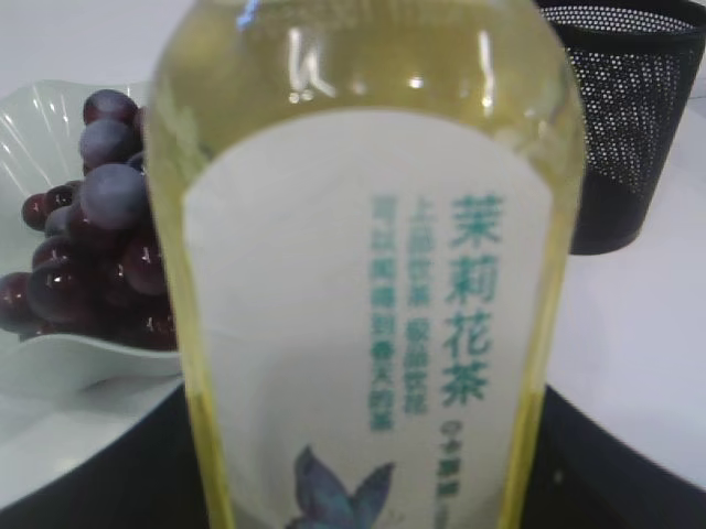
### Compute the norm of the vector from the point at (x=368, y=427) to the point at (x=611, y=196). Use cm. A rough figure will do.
21 centimetres.

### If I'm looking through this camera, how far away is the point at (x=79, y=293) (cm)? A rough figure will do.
16 centimetres.

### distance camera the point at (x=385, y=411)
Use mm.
68 millimetres.

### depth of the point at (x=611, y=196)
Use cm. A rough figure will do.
24 centimetres.

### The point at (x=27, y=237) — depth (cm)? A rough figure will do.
26 centimetres.

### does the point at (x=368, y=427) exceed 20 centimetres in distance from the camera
No.

